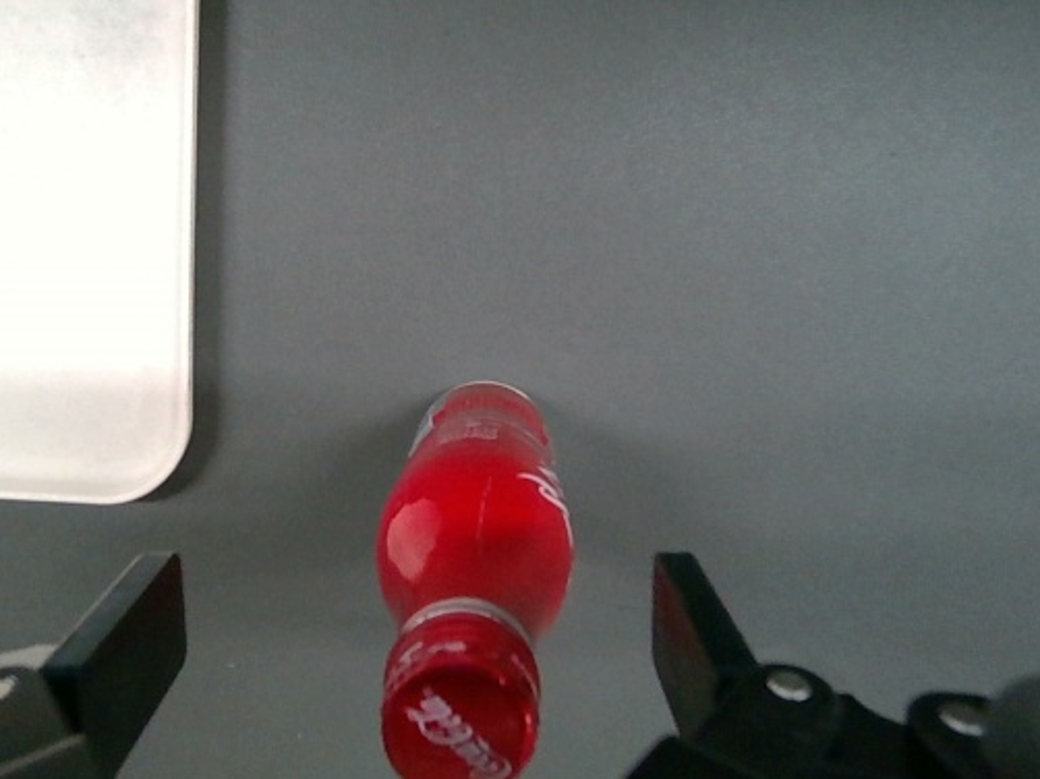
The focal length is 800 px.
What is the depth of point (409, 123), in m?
0.31
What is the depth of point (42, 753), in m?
0.08
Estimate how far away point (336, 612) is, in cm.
32.2
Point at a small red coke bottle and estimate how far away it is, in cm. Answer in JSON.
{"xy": [475, 552], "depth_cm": 17.7}
